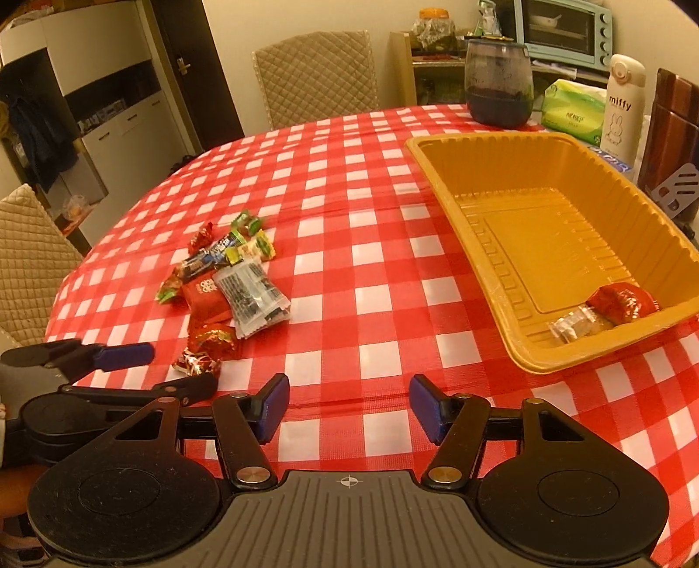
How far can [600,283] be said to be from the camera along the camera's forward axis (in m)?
0.223

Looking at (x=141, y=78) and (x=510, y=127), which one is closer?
(x=510, y=127)

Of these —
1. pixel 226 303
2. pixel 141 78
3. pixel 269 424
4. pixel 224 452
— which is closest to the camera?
pixel 224 452

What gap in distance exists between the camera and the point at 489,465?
0.487 feet

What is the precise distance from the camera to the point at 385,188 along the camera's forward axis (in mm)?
364

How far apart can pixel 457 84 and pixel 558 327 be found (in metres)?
1.355

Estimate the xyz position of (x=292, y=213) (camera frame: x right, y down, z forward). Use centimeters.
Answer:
(-6.3, -10.1, 36.0)

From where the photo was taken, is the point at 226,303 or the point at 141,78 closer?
the point at 226,303

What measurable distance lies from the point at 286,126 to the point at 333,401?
3.801ft

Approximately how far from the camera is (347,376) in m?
0.215

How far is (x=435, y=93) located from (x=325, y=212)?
46.18 inches

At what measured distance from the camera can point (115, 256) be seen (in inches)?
15.41

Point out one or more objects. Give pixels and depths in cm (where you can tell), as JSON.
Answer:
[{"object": "clear-wrapped snack", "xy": [576, 326]}, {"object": "dark glass jar", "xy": [499, 83]}, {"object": "green tissue pack", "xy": [574, 111], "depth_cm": 40.3}, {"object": "white Miffy bottle", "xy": [622, 104]}, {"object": "orange tray", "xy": [462, 209]}, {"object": "red candy", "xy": [622, 298], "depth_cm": 17.3}]

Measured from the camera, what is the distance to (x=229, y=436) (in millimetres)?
71

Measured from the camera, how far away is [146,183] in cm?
214.3

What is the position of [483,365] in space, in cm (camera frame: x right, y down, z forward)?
(8.9, 4.2, 20.0)

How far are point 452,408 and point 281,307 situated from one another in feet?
0.571

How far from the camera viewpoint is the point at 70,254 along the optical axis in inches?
29.75
